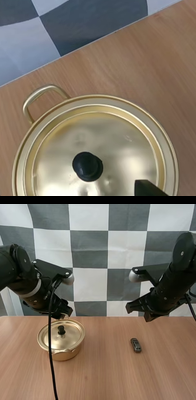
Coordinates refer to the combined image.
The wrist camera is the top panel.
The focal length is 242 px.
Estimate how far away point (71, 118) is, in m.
0.275
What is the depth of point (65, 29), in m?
0.357
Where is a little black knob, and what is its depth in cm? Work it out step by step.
Pixel: (87, 165)
Endpoints: (74, 158), (100, 175)
Apparent size = √((100 − 74)² + (175 − 158)²) = 31 px
Real size ≈ 3.0 cm
Distance from the camera = focal length × real size ÷ apparent size = 242 × 3.0 ÷ 31 = 23.4 cm
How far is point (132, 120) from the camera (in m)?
0.261
